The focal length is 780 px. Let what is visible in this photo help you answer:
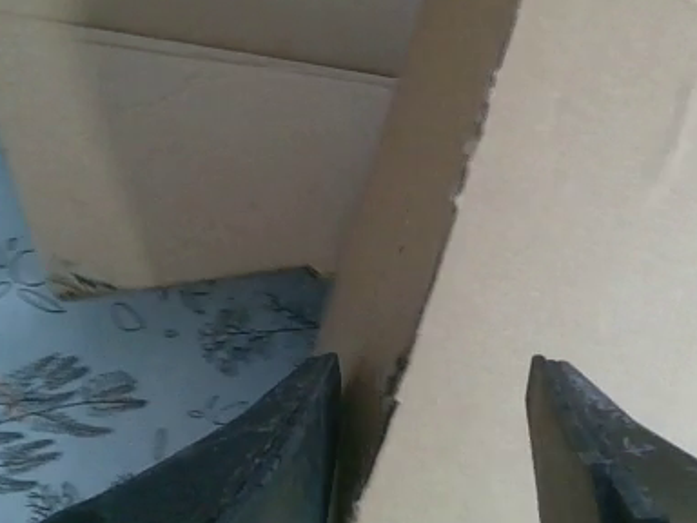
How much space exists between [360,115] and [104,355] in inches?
3.70

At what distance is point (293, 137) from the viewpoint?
0.21 metres

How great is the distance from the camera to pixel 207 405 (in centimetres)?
20.2

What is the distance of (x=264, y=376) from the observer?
21.5 centimetres

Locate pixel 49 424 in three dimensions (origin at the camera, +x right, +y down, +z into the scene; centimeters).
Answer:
(-6.2, 3.4, 17.4)

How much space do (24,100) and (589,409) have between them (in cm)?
12.1

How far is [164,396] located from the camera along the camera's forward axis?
0.19 meters

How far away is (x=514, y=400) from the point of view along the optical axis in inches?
6.15

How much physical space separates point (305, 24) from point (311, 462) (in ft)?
0.44

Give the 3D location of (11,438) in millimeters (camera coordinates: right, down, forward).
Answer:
(-68, 36, 168)

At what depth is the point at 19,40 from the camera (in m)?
0.16

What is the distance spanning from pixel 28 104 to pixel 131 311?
5.1 cm

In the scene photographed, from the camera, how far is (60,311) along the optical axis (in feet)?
0.58

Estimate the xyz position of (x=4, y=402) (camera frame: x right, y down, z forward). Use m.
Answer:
(-0.069, 0.029, 0.167)

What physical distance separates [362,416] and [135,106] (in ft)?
0.28

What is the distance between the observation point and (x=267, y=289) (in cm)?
21.6

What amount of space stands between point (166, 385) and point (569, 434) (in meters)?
0.12

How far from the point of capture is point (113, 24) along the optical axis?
16.9 centimetres

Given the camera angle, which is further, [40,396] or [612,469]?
[40,396]
